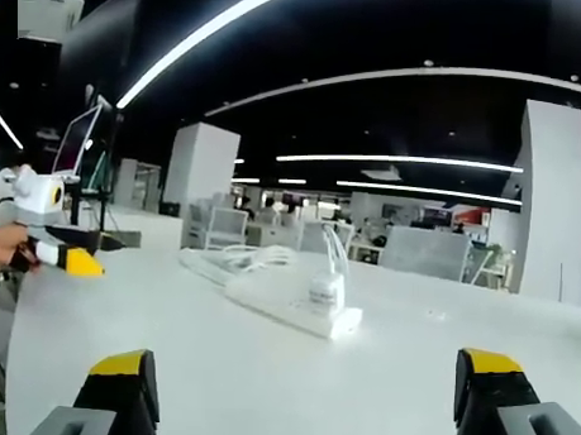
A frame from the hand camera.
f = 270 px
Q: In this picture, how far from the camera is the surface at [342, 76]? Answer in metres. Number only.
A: 2.80
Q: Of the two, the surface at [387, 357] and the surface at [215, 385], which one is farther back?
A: surface at [387, 357]
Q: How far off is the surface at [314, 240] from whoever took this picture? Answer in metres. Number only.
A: 2.14
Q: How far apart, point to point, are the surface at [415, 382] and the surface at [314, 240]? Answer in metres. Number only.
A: 1.93
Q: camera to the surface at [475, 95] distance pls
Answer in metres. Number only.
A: 2.36
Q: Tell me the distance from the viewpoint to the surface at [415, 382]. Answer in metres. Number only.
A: 0.21
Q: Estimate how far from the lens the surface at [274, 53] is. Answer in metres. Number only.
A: 2.73
